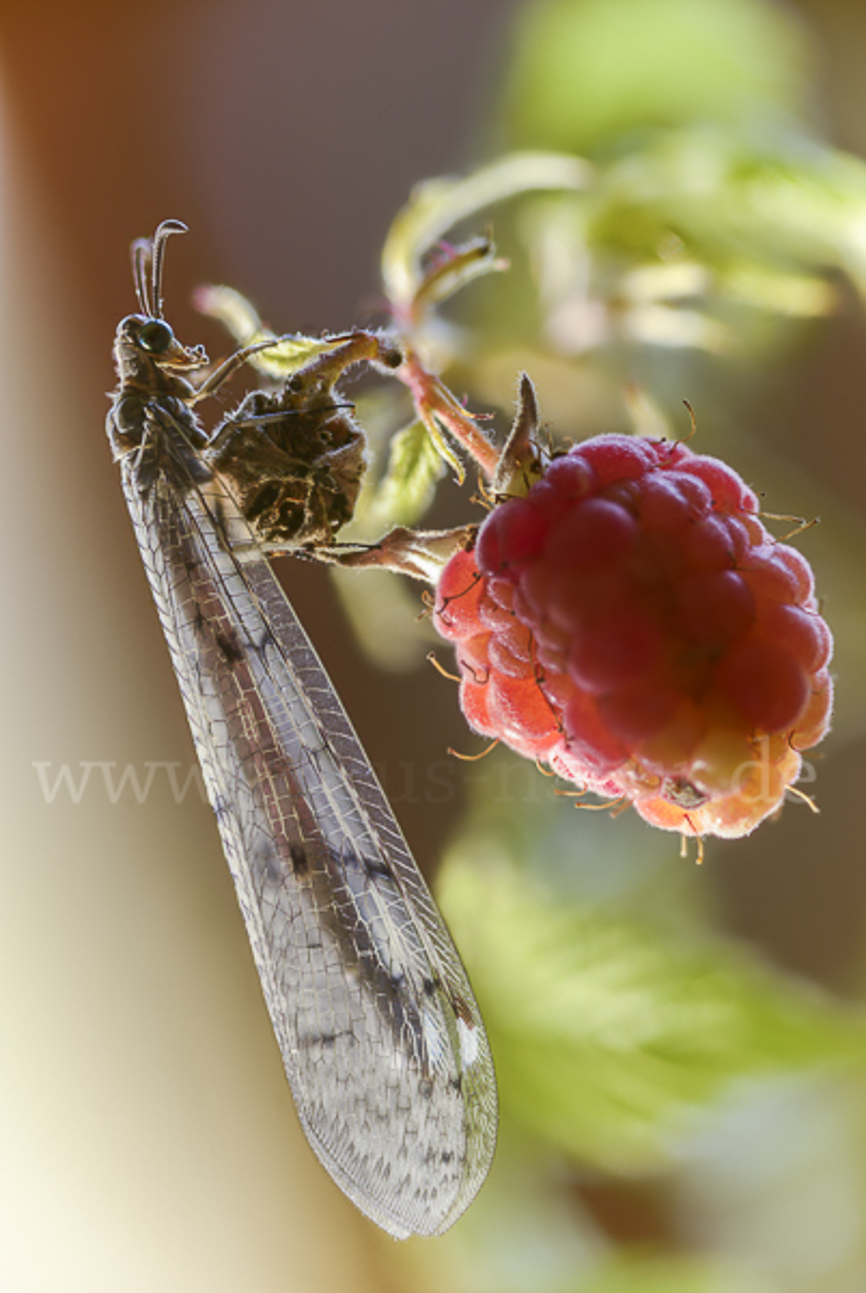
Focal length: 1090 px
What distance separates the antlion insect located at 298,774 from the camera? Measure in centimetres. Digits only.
5.0

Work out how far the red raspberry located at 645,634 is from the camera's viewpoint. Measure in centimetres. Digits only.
3.6

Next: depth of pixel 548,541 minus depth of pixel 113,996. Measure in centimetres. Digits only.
-3.4

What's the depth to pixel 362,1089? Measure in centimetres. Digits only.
4.8

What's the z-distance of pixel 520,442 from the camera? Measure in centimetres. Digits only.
4.2

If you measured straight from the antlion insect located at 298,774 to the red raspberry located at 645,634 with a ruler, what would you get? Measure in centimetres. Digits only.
2.0

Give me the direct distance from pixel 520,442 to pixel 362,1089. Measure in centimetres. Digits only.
2.9

